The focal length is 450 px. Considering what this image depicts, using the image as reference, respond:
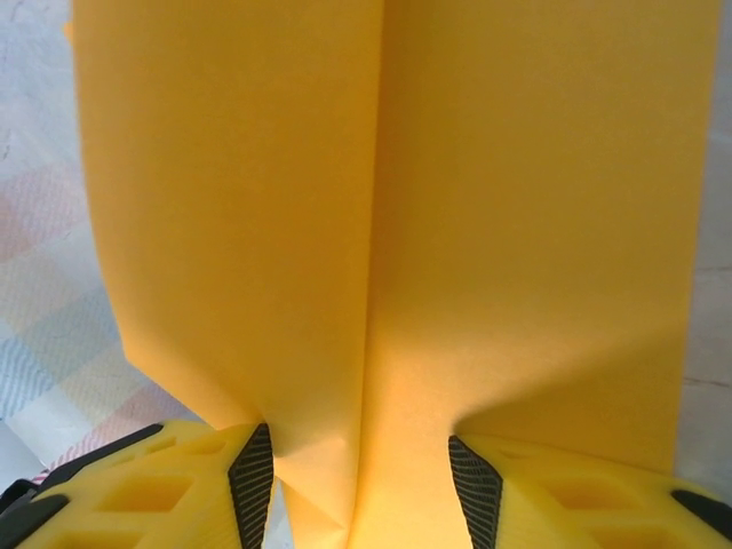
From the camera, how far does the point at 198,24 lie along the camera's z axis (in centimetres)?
6.7

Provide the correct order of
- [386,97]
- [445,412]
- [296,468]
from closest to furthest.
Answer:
[386,97] < [445,412] < [296,468]

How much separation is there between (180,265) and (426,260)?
54 mm

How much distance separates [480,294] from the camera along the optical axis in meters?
0.067

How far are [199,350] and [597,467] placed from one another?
0.081m

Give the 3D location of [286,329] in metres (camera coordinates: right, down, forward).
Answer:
(-0.015, 0.011, 0.090)

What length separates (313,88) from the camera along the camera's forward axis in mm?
64

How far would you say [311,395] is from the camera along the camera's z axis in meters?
0.094

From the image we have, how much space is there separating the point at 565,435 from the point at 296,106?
6.7 centimetres

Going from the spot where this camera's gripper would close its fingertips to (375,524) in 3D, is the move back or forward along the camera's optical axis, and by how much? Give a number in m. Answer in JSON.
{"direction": "forward", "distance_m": 0.022}

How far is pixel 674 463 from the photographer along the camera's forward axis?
0.066 meters

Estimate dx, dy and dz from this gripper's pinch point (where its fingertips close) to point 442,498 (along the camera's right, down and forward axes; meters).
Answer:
(0.016, 0.012, 0.003)

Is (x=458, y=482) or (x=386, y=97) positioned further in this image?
(x=458, y=482)

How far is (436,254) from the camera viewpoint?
0.067 metres

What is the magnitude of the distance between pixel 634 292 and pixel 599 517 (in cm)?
2.9

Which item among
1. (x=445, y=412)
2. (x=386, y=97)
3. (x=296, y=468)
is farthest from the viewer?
(x=296, y=468)

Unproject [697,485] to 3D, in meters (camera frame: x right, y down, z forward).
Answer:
(0.050, 0.031, 0.066)

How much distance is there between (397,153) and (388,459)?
6.6 cm

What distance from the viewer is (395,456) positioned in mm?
96

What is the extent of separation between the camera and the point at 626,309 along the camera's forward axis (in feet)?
0.186

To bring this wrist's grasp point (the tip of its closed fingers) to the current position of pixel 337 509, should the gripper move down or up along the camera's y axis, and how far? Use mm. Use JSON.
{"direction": "down", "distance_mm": 23}

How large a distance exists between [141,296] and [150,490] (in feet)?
0.154

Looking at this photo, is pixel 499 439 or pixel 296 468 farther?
pixel 296 468

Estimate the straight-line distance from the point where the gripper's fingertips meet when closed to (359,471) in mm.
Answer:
16

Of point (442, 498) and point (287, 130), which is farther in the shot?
point (442, 498)

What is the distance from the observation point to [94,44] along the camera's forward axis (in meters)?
0.082

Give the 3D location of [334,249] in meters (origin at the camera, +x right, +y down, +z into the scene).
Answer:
(-0.004, -0.005, 0.077)
